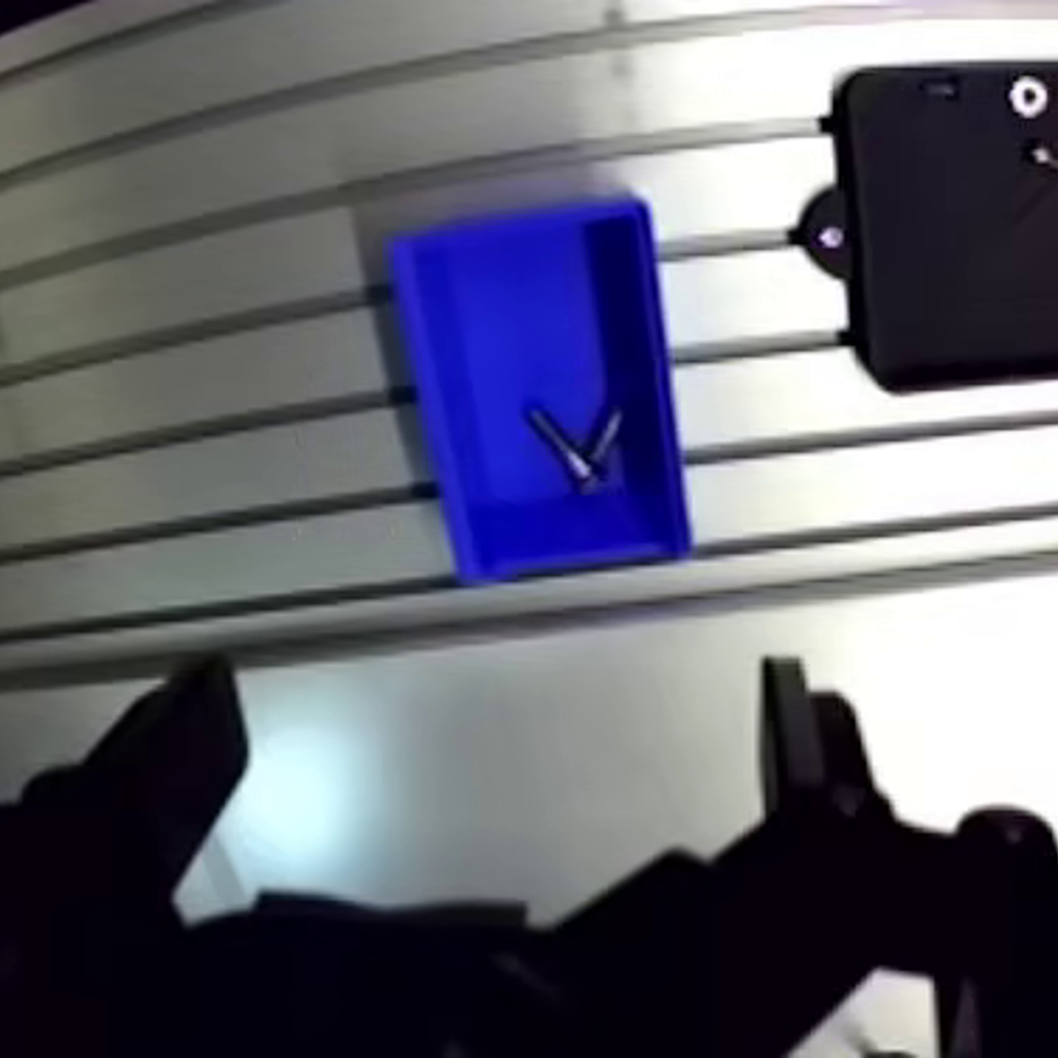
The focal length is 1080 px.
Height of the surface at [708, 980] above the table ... 416 mm
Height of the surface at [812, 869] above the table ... 400 mm
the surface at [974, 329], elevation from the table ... 0 mm
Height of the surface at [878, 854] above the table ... 393 mm
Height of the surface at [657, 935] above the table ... 413 mm
